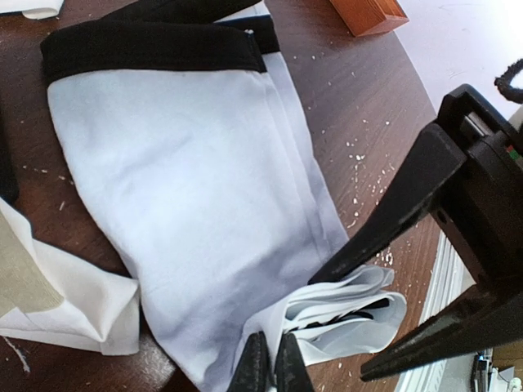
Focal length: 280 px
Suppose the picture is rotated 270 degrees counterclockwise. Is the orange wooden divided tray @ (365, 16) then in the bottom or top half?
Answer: bottom
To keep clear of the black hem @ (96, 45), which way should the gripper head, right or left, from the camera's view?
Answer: right
